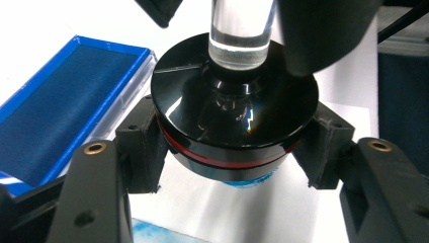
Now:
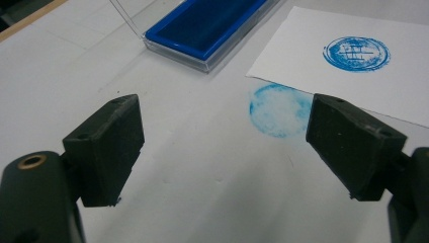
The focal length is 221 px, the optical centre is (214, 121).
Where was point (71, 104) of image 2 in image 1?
out of view
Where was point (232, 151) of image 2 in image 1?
out of view
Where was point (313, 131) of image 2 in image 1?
on the gripper
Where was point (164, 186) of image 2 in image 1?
out of view
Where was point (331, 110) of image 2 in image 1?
on the gripper
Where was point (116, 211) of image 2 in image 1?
out of view
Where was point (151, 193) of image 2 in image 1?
out of view
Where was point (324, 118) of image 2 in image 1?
on the gripper
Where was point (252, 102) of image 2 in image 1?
out of view
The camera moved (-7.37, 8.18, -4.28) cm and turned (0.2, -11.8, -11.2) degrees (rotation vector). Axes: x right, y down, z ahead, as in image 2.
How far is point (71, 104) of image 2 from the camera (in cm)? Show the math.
Same point in image 1: out of view, so can't triangulate
Depth by eye ~ 20.7 cm
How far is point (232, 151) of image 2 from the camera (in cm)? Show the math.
Same point in image 1: out of view, so can't triangulate
Depth by eye ~ 14.9 cm
